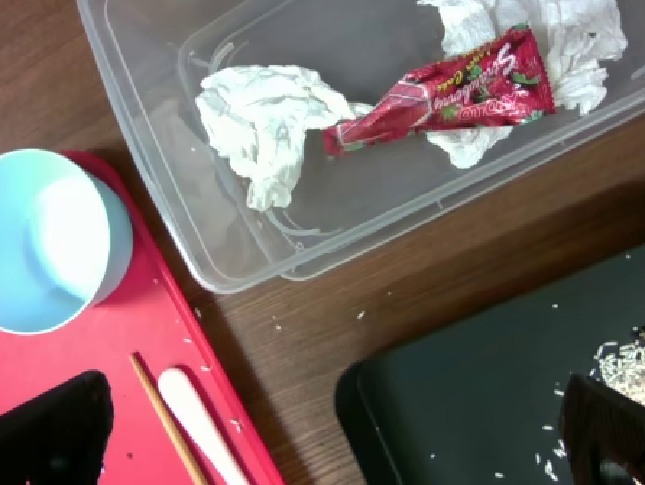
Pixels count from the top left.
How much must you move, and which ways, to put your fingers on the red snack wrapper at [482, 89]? 83 mm right, 29 mm up and 207 mm forward.
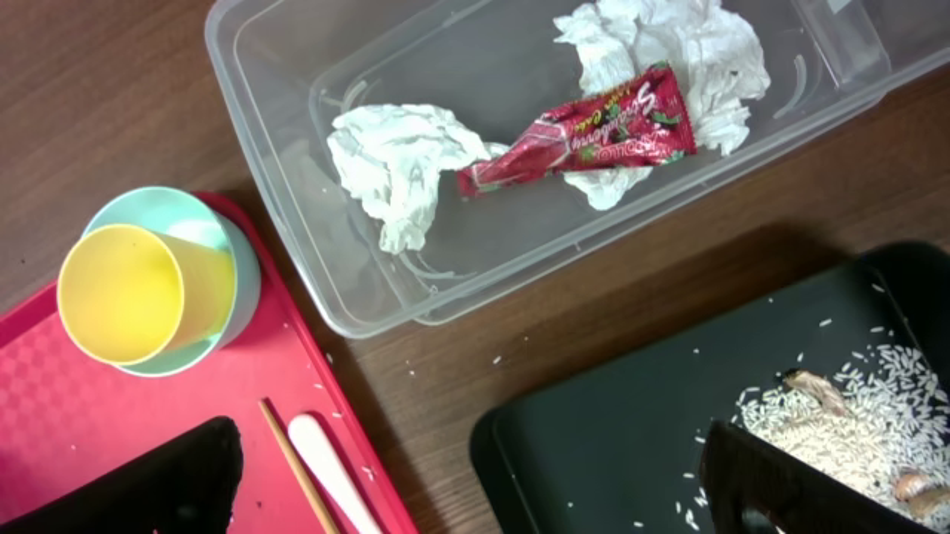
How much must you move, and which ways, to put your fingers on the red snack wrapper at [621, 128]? 83 mm right, 29 mm up and 207 mm forward.
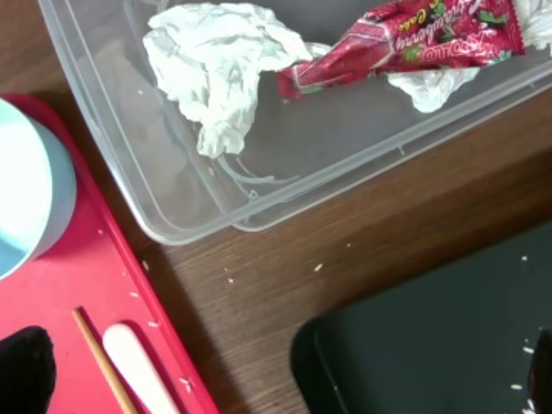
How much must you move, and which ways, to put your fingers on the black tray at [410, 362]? 70 mm right, 158 mm down and 152 mm forward.
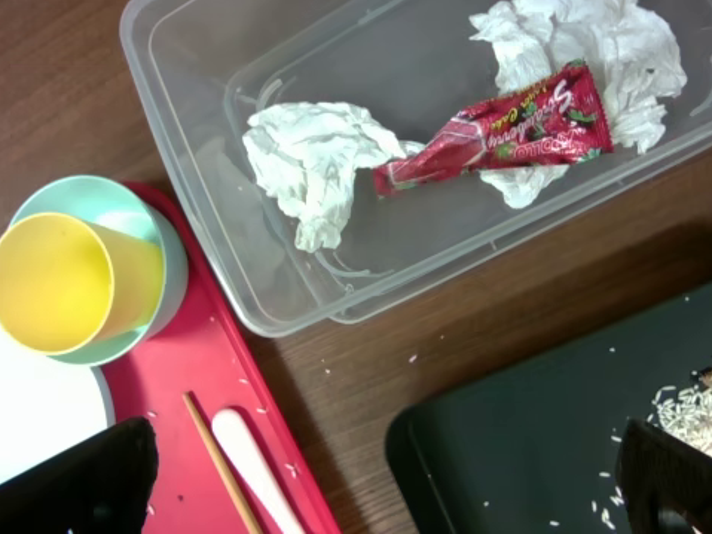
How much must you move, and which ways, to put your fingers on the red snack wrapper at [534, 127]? 82 mm right, 29 mm up and 207 mm forward.
